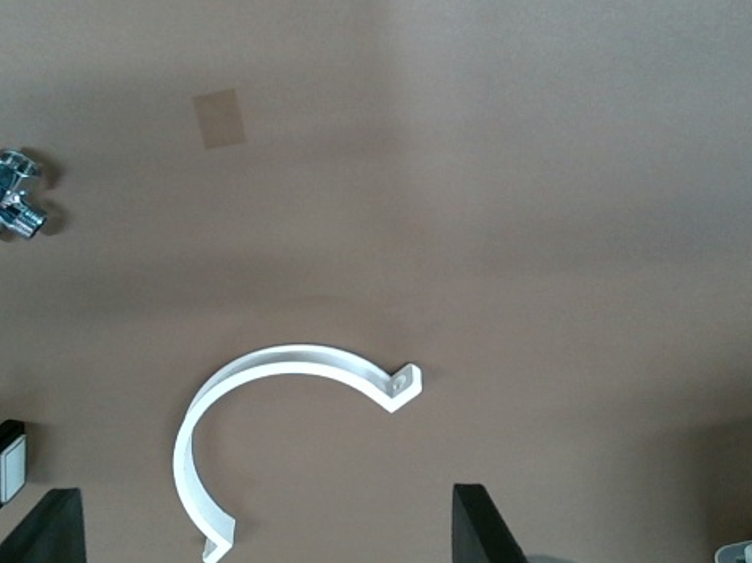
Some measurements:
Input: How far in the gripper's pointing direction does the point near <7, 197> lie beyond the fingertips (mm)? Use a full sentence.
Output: Along the gripper's pointing direction, the point near <7, 197> lies ahead of the fingertips by 194 mm.
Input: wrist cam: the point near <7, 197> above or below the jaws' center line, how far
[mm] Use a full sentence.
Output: In the eye-in-hand camera, the up/down gap between the gripper's aim and the point near <7, 197> is 83 mm up.
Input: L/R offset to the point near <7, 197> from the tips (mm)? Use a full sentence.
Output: The sideways correction needed to align the end effector with the point near <7, 197> is 161 mm to the left.
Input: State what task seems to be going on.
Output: Possibly picking up or sorting parts
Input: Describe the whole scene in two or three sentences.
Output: A white, curved C-shaped piece lies on a plain brownish surface, with a small tan square patch above it to the left. A shiny metal fitting and a black-and-white object are partly visible at the left edge, and a small part of another object shows at the lower right. Two dark gripper fingers reach in from the bottom.
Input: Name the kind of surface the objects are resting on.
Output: A plain, flat brownish surface
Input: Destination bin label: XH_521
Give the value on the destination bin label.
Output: XH_521
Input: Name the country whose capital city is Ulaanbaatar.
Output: Mongolia
